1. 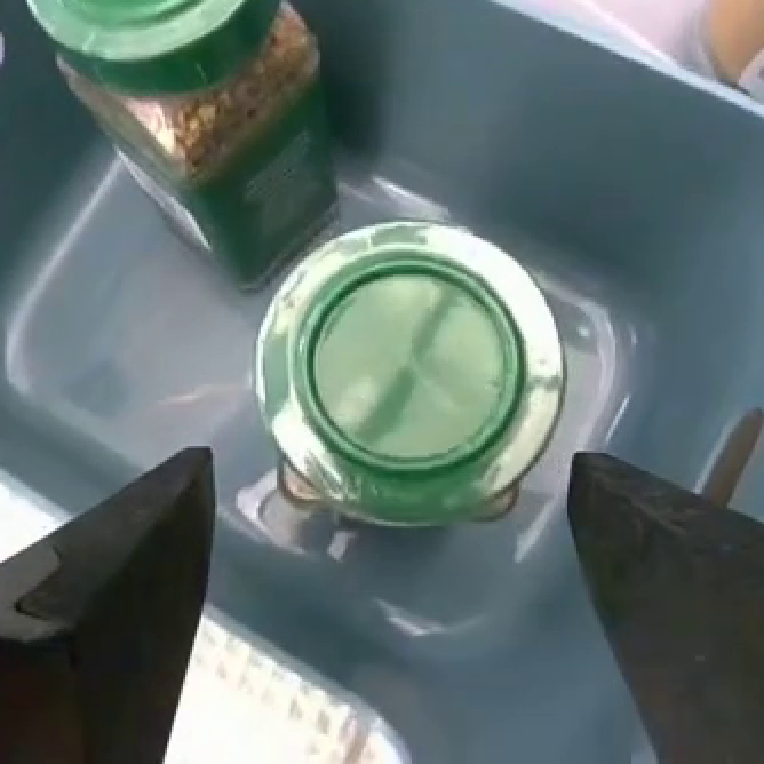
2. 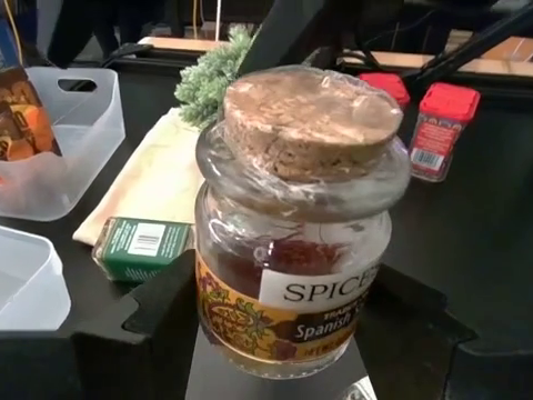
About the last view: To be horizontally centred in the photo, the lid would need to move left.
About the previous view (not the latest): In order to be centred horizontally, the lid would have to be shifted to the right.
